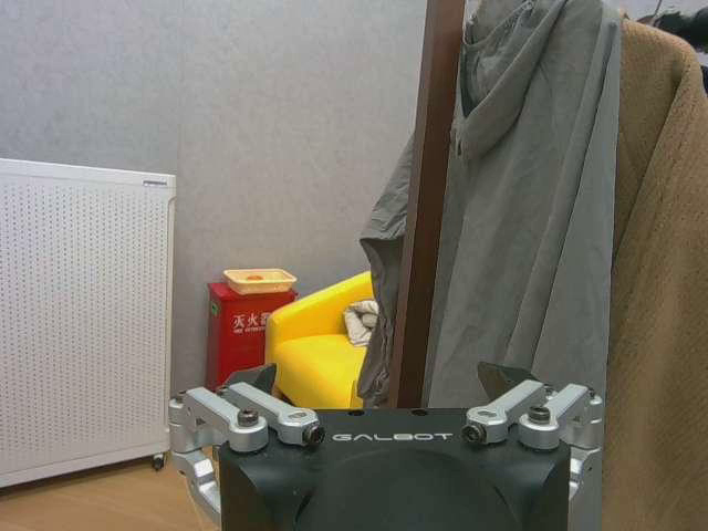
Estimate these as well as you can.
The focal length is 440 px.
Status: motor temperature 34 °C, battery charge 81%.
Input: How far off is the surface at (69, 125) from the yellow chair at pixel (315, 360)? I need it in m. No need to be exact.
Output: approximately 1.3 m
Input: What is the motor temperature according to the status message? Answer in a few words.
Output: 34 °C
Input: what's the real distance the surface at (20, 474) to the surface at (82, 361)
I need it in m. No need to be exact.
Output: approximately 0.4 m
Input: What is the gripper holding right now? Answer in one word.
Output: Nothing
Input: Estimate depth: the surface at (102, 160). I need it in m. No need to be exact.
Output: approximately 1.6 m
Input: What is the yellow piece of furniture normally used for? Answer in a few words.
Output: Sitting on
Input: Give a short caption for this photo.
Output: Gripper near hanging clothes indoors
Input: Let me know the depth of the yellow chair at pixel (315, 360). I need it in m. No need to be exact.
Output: approximately 1.8 m
